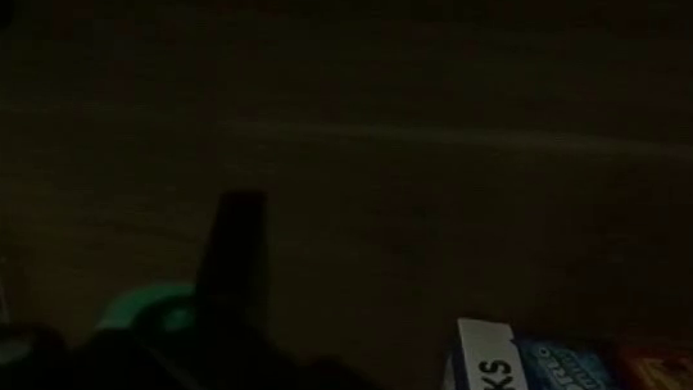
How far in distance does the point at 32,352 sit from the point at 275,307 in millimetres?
644

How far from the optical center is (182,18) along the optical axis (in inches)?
25.44

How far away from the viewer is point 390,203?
0.70m

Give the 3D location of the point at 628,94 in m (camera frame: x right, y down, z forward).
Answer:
(0.196, -0.071, 0.652)

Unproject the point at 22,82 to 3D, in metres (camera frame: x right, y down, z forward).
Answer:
(-0.235, -0.082, 0.677)

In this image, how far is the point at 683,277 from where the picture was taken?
71.7 centimetres

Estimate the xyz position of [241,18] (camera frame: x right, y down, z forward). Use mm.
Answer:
(-73, -123, 643)

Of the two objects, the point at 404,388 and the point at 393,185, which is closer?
the point at 393,185

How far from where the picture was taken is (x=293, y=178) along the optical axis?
2.288 feet

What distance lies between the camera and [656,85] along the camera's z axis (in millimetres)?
648

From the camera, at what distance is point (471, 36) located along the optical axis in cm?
63.9

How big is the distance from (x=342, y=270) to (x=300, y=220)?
2.06 inches

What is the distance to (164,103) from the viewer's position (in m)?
0.68

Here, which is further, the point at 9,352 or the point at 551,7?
the point at 551,7

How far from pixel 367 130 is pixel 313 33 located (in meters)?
0.08

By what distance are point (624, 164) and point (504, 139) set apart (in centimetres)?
8.8

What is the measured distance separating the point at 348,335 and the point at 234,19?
0.27m

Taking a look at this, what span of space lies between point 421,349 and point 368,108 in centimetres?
20.9

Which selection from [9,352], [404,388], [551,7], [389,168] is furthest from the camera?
[404,388]

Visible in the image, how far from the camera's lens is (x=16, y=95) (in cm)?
68.1

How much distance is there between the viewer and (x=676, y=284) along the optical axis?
2.362 feet

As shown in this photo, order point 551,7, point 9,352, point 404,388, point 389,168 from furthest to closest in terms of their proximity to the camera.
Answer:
point 404,388 → point 389,168 → point 551,7 → point 9,352
